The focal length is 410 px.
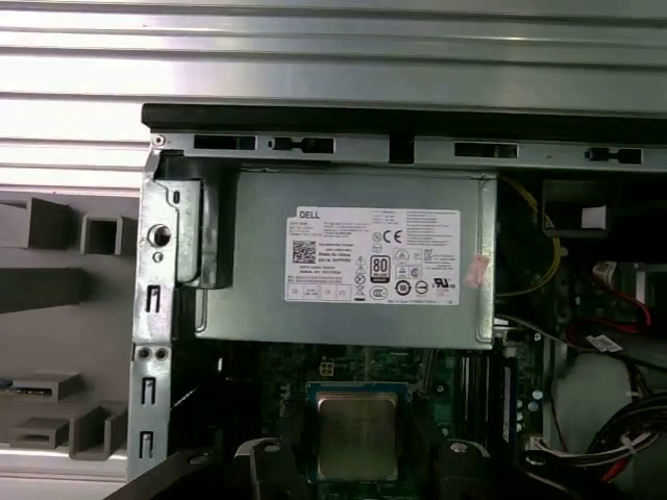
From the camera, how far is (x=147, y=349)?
170 mm

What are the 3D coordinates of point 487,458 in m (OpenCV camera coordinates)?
(0.040, 0.053, 0.106)

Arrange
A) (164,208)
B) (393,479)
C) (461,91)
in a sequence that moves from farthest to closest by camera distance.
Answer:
(461,91) → (164,208) → (393,479)

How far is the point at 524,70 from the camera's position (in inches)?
13.60

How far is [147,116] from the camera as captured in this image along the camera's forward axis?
0.563 feet

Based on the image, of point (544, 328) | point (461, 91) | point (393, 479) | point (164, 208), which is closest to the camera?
point (393, 479)

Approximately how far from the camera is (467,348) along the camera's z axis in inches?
7.19

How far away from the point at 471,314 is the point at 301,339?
0.251 ft

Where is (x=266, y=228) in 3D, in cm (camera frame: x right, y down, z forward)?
(-3.0, -1.2, 18.5)

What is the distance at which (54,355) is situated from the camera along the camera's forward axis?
33.6cm

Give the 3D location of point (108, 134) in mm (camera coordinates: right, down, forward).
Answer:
(-192, -103, 349)

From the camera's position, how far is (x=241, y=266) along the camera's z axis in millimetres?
184

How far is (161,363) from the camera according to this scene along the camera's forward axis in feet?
0.56

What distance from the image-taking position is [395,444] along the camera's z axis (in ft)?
0.48

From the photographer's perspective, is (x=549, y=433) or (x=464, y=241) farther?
(x=549, y=433)

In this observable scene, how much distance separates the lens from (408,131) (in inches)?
6.85

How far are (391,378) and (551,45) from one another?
0.31 meters

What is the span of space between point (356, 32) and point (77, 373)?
36.8cm

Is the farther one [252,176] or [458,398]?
[458,398]

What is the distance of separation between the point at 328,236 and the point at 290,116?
0.177 feet

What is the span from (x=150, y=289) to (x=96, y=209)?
0.21 m

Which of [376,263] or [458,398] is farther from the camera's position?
[458,398]

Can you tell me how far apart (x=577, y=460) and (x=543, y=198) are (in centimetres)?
19.8
